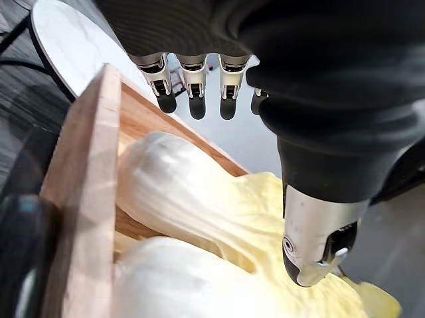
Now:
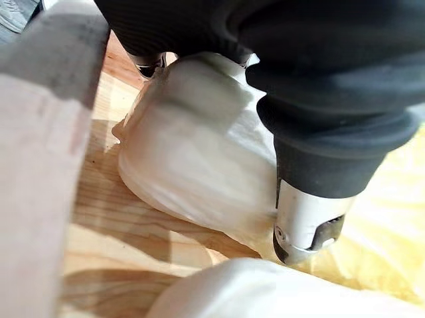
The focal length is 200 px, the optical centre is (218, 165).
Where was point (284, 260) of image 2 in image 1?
on the gripper
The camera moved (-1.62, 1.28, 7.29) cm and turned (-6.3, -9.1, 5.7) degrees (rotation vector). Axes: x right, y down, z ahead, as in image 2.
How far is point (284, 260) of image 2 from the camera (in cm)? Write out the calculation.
Match in image 1: it moves with the camera, so can't triangulate
Depth by eye ≈ 9.4 cm
